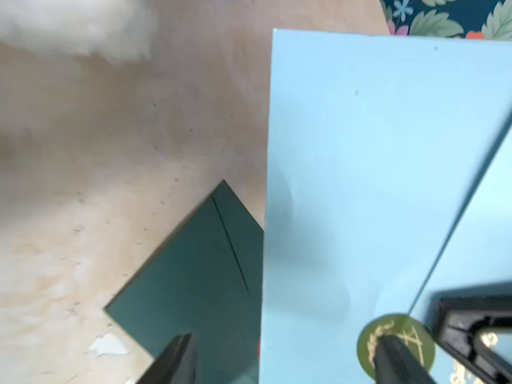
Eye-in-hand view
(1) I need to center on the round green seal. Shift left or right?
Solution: right
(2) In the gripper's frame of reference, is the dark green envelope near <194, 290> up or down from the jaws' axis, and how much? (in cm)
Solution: 7.8 cm down
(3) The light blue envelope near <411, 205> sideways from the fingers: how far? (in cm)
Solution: 3.9 cm right
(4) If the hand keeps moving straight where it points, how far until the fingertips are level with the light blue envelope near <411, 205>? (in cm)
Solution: around 2.8 cm
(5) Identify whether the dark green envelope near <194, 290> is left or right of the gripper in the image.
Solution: left
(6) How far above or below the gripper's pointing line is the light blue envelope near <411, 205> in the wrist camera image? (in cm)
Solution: 2.8 cm up
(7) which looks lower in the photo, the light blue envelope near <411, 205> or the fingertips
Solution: the fingertips
